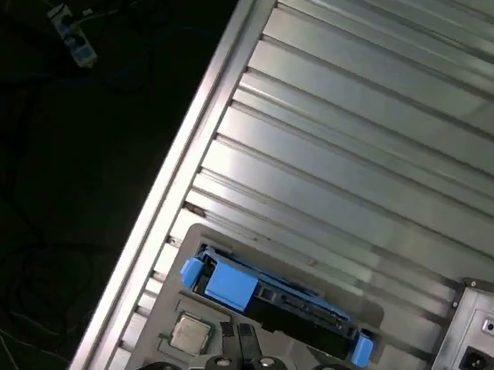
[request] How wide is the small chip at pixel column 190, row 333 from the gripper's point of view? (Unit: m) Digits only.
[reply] 0.035
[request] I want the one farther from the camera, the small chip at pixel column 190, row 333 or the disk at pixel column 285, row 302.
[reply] small chip
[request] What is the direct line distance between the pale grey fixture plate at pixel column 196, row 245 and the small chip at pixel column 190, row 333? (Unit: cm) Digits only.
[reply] 8.6
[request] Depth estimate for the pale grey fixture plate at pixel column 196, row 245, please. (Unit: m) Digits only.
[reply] 0.355
